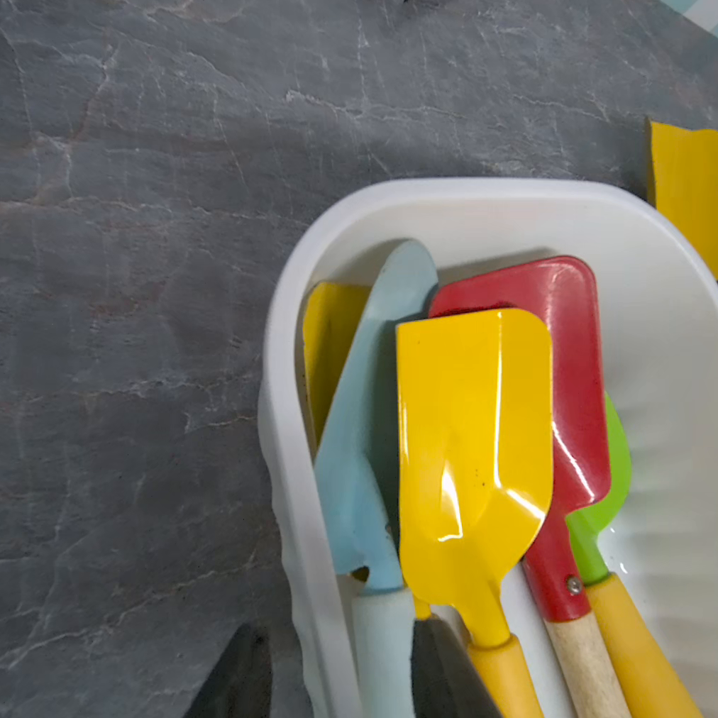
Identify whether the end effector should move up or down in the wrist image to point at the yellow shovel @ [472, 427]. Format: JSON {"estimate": "up"}
